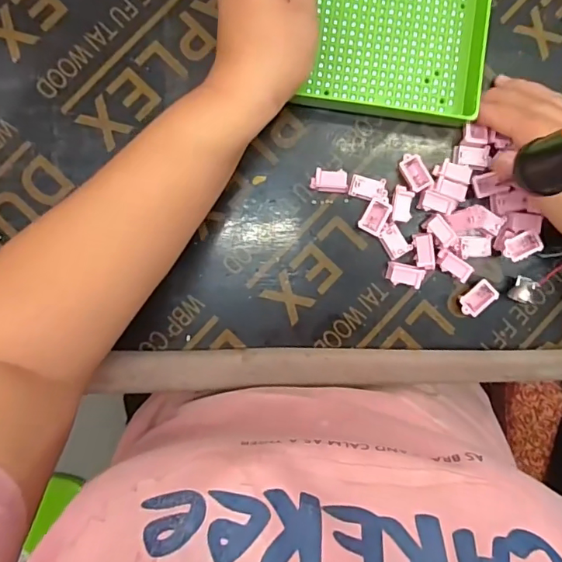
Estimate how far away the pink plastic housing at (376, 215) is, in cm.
38.5
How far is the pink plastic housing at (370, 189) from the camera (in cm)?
38.6
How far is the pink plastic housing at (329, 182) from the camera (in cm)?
38.3
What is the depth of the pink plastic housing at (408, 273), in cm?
38.6
